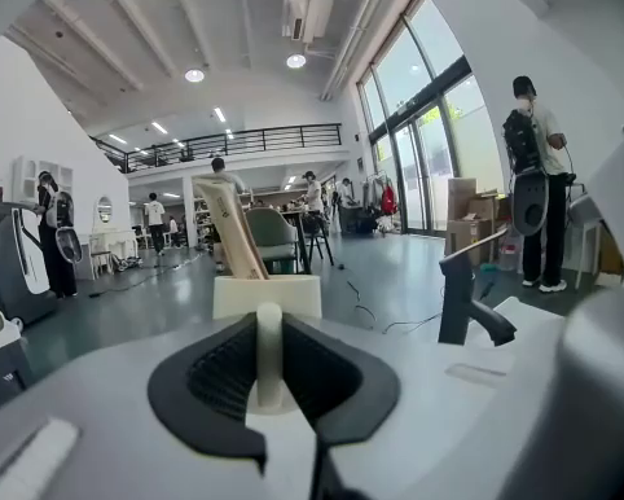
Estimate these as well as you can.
- Would you say the spot at 294,65 or the mezzanine railing at pixel 227,137 is farther from the camera?
[A] the mezzanine railing at pixel 227,137 [B] the spot at 294,65
- A
- Would you say the spot at 417,210 or the spot at 368,267 is farther from the camera?
[A] the spot at 417,210 [B] the spot at 368,267
- A
- Would you say the spot at 146,169 or the spot at 339,52 is farther from the camera?
[A] the spot at 339,52 [B] the spot at 146,169
- B
